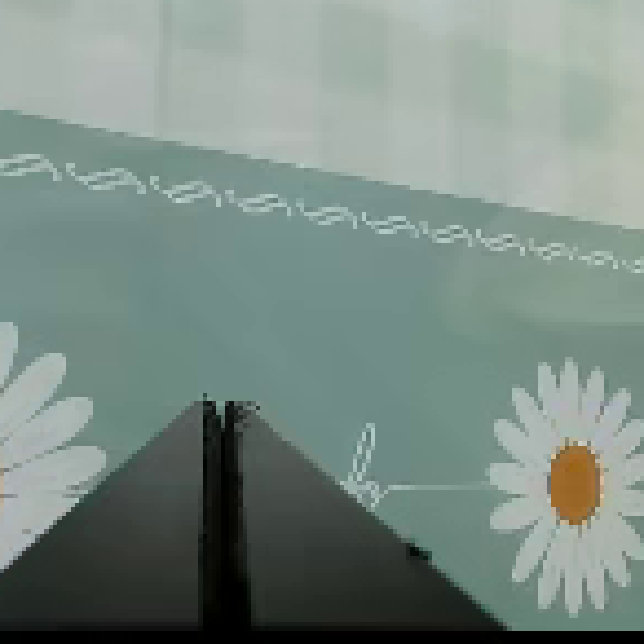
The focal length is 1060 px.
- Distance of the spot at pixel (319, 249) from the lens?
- I'd say 442 mm.
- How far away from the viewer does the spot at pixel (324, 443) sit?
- Looks like 437 mm.
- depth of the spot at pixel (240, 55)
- Approximately 422 mm.
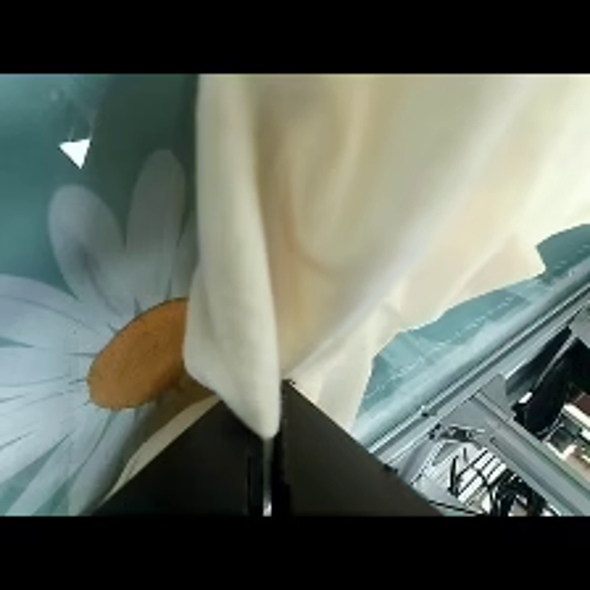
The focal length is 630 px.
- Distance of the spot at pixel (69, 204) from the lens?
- I'd say 121 mm.
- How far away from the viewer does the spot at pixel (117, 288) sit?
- Looks like 145 mm.
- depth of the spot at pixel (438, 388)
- Approximately 406 mm.
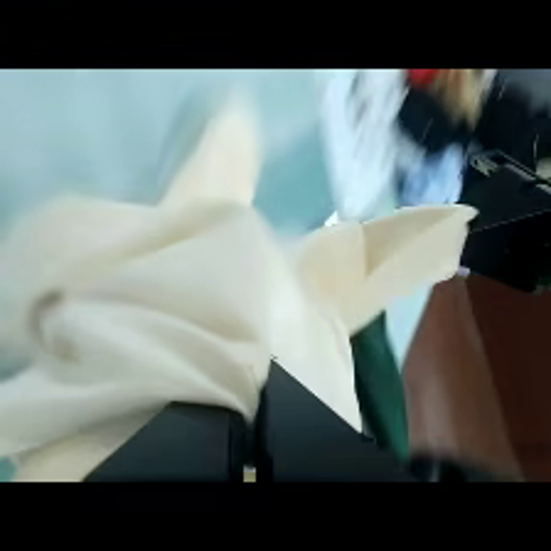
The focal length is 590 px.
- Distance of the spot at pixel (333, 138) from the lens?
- I'd say 666 mm.
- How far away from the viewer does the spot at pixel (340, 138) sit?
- Looks like 674 mm.
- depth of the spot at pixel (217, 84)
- Approximately 551 mm.
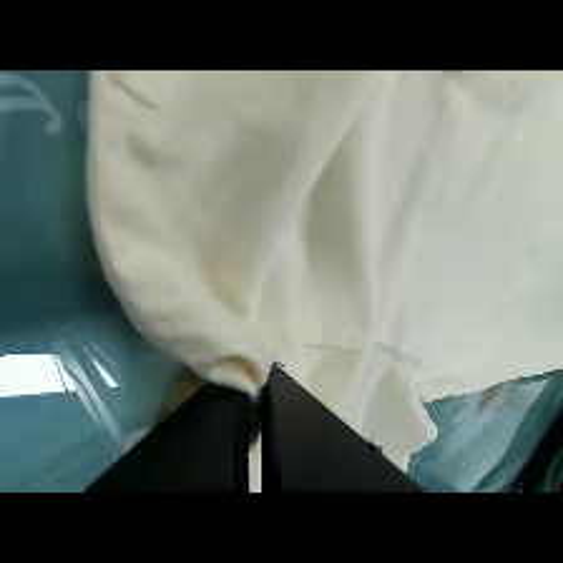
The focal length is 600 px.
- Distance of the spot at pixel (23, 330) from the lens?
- I'd say 139 mm.
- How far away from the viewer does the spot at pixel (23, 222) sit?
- Looks like 126 mm.
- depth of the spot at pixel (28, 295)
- Approximately 136 mm.
